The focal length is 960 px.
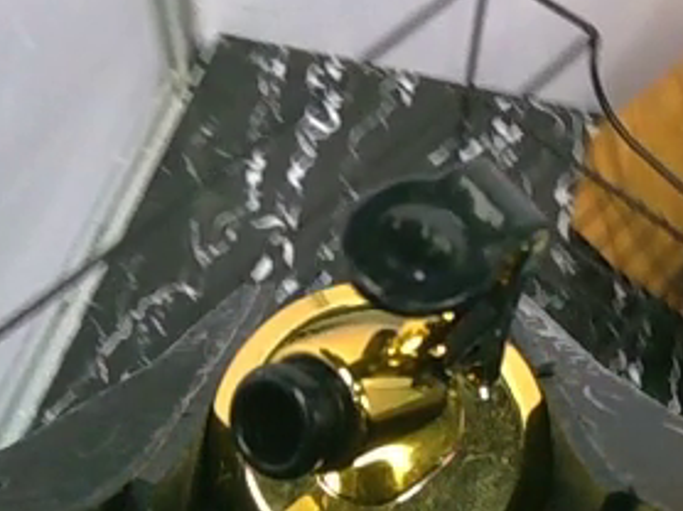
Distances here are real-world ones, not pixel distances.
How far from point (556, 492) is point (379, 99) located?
0.752 meters

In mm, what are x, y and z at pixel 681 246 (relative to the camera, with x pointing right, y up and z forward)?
(234, 6, 647)

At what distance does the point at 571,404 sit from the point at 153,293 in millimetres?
650

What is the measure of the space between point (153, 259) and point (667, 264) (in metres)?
0.381

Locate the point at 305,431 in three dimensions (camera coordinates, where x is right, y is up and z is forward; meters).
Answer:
(-0.004, -0.019, 0.108)

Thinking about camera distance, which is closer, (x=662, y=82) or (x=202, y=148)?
(x=662, y=82)

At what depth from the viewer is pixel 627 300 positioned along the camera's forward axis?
2.360 feet

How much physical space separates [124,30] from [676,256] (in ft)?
1.531

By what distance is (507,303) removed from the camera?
0.116 metres

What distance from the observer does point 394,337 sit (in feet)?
0.389

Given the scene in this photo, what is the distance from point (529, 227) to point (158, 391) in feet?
0.152

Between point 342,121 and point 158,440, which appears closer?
point 158,440

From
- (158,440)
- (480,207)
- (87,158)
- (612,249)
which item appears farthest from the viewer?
(87,158)

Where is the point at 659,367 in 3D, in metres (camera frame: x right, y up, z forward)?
(0.231, -0.081, 0.691)

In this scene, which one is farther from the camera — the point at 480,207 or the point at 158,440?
the point at 480,207

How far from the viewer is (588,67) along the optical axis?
0.783 metres

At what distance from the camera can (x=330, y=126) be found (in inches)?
32.00

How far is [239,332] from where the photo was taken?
120 millimetres

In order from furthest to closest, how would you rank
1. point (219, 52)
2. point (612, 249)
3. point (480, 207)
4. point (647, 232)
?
point (219, 52) > point (612, 249) > point (647, 232) > point (480, 207)

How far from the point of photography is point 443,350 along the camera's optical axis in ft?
0.384

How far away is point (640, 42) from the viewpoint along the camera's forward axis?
0.746 meters

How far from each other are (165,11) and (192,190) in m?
0.169

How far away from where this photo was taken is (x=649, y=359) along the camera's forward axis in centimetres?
69.4
